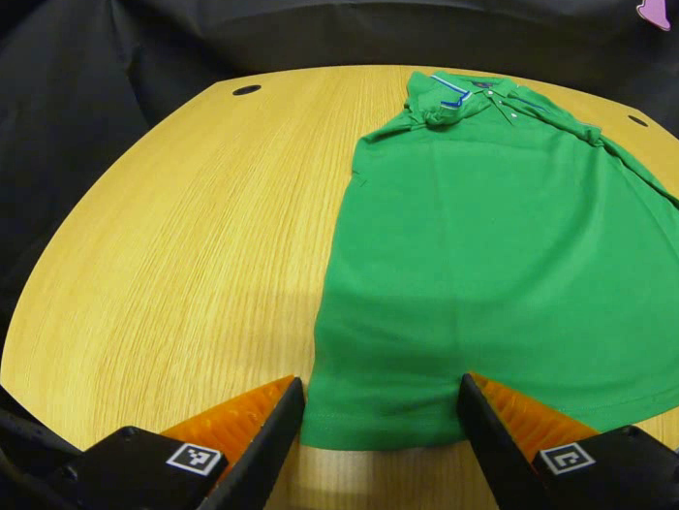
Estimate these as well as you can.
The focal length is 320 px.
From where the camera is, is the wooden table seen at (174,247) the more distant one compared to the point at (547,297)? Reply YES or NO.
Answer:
YES
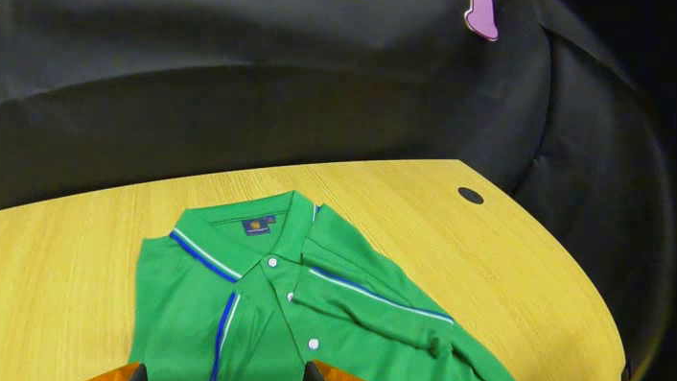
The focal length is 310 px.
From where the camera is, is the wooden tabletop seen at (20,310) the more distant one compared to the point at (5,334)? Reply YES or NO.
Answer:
YES
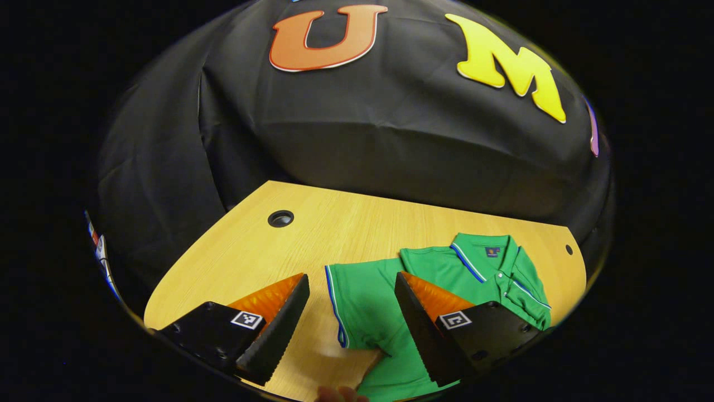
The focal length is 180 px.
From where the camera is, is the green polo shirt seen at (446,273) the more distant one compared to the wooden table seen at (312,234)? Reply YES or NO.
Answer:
NO
